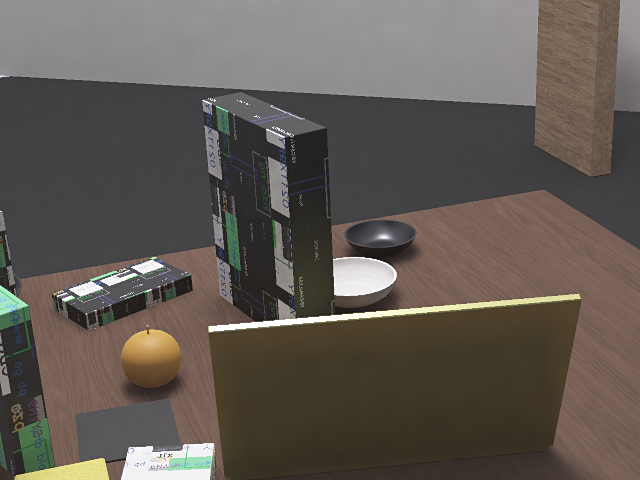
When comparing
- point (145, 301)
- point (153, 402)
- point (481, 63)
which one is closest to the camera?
point (153, 402)

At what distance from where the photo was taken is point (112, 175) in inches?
163.29

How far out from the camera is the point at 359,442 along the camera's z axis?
1.06 metres

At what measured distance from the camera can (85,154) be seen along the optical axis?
4.40 m

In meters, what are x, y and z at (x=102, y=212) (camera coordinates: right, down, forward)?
(-0.743, -0.094, 3.795)

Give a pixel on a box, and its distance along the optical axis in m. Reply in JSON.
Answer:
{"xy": [121, 293], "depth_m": 1.432}

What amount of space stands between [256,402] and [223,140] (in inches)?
17.02

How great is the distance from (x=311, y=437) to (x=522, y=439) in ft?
0.69

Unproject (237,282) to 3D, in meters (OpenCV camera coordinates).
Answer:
(-0.105, 0.054, 1.410)

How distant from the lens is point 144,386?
4.065 feet

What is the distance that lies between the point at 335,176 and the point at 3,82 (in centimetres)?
229.4

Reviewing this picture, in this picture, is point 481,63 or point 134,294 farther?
point 481,63

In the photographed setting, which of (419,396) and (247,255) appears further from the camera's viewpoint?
(247,255)

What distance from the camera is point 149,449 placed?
1.09 meters

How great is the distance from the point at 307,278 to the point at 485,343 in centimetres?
34.0

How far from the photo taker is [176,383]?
4.137ft

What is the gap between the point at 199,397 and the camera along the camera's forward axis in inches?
48.43

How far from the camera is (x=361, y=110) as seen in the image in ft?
15.70

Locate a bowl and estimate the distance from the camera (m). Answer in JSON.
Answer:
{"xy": [380, 237], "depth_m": 1.607}
